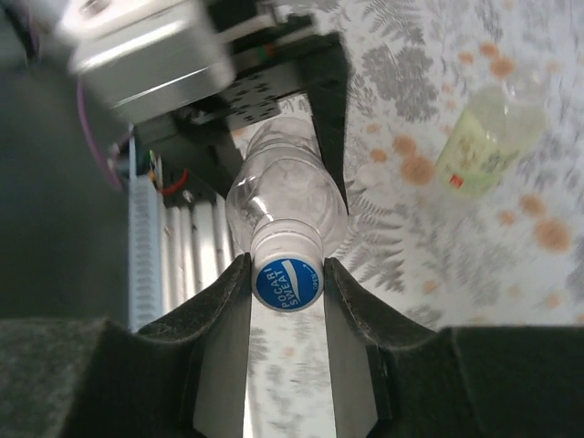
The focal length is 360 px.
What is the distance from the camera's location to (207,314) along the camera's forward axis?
3.47 inches

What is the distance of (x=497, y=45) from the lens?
1.789 feet

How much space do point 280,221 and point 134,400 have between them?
127 millimetres

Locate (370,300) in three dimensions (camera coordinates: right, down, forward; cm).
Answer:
(2.1, 2.3, 10.0)

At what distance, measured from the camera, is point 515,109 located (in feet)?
0.896

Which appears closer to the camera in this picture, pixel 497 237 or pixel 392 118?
pixel 497 237

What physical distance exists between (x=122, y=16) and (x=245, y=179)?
3.78 inches

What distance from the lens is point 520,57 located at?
1.746 ft

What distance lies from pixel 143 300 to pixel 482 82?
0.554 m

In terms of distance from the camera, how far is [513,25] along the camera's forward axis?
0.558 meters

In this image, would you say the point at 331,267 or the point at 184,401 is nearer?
the point at 184,401

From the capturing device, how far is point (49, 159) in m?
0.529

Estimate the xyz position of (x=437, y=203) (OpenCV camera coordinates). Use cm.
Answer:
(18.2, -1.8, 45.3)

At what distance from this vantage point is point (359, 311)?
9.0cm

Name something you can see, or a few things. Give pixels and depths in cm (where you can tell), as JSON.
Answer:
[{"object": "yellowish bottle", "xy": [488, 137], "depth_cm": 29.2}, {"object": "clear bottle", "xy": [287, 195]}, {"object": "cap", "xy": [287, 282], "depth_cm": 11.1}]

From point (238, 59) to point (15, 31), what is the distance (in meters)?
0.672

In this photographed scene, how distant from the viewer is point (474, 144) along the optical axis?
0.307 meters

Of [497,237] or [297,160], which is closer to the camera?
[297,160]
